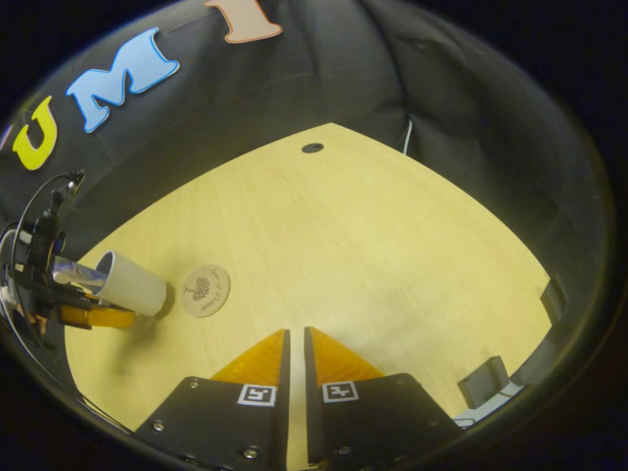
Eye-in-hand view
viewer distance to the point at (420, 353): 7.1 inches
the point at (376, 297) depth from viewpoint: 9.4 inches
the point at (370, 266) distance from viewpoint: 10.6 inches
distance the point at (330, 166) to the point at (122, 280): 16.6 inches
depth diff the point at (123, 207) - the point at (122, 280): 11.3 inches
